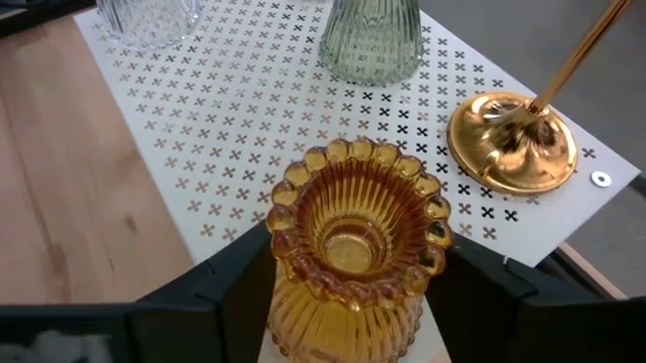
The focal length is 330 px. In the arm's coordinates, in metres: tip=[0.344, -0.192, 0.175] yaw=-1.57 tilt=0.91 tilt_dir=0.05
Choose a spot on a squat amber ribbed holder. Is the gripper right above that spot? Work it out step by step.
Squat amber ribbed holder: at (353, 242)
Spot straight below the gripper: (353, 236)
Error right in the picture ≈ 0.000 m
Error up in the picture ≈ -0.004 m
Picture right, in the arm's axes = (cos(yaw), sin(yaw)) = (cos(-1.57), sin(-1.57)) = (0.001, -1.000)
Picture up, in the arm's axes = (-sin(yaw), cos(yaw)) = (1.000, 0.001)
Move = error right * picture right + error up * picture up = 0.000 * (0.001, -1.000) + (-0.004) * (1.000, 0.001) = (-0.004, 0.000) m
New position = tip + move = (0.344, -0.192) + (-0.004, 0.000) = (0.340, -0.192) m
Length of the move = sqrt((-0.004)^2 + 0.000^2) = 0.004 m
Lined up (within 0.02 m)? 0.004 < 0.02, so yes
